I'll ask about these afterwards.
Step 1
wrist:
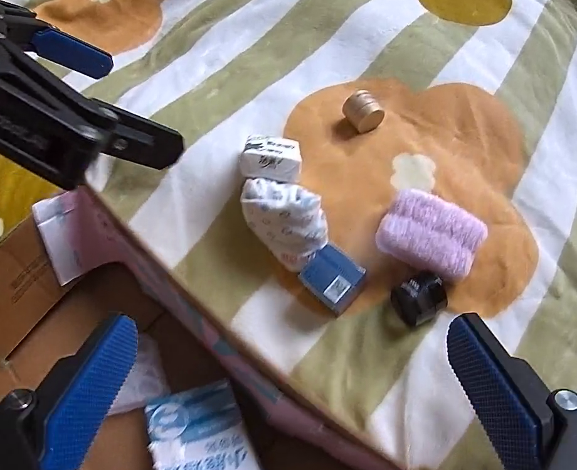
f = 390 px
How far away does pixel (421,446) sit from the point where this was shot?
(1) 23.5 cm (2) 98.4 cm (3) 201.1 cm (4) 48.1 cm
1
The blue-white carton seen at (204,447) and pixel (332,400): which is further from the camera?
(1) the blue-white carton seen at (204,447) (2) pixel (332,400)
2
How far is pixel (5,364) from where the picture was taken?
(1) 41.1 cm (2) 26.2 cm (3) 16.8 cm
2
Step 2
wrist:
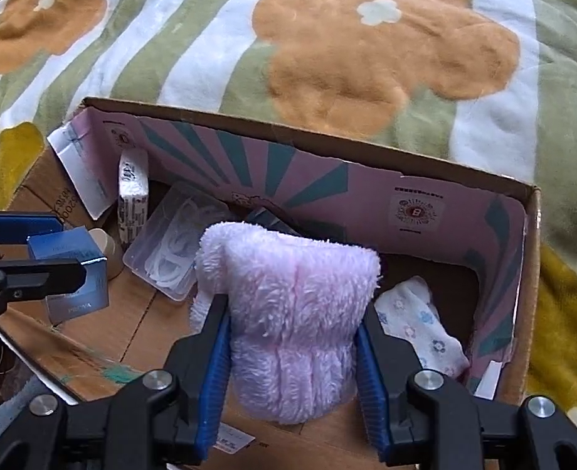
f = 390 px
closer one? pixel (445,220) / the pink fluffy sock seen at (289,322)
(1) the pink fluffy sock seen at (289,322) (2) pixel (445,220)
1
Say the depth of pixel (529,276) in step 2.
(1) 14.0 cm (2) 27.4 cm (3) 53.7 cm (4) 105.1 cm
1
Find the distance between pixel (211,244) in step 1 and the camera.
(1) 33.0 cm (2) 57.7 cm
1
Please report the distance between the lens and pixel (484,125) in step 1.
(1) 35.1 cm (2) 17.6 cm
1
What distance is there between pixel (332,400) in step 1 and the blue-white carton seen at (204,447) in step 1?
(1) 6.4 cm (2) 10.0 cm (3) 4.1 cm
2
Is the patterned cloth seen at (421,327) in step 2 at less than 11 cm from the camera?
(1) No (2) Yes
1
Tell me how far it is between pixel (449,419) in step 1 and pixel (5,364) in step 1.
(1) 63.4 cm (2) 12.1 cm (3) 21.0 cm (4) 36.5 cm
4
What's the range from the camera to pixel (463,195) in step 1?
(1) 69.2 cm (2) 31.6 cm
2
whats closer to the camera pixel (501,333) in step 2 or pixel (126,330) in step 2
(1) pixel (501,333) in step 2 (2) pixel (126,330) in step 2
1
